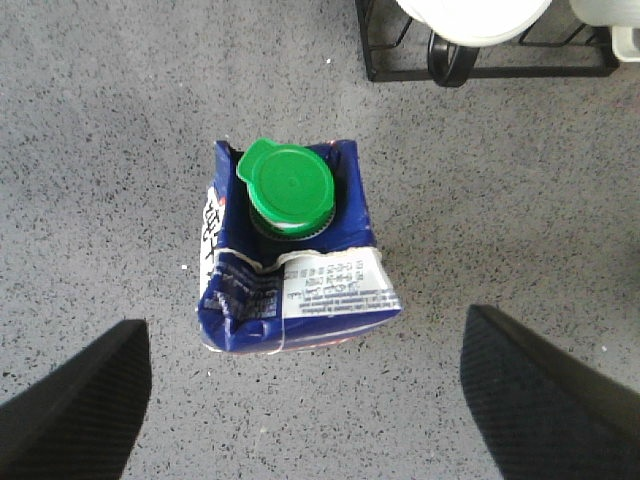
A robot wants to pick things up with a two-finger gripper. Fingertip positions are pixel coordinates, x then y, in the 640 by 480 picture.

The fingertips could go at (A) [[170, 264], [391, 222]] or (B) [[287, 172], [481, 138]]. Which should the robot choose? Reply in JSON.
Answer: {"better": "A", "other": "finger_hits_object"}

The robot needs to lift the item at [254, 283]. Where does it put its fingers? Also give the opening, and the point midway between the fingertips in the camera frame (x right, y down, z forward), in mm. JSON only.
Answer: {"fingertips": [[185, 251], [380, 232]], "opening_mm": 76, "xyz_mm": [-13, 9, 190]}

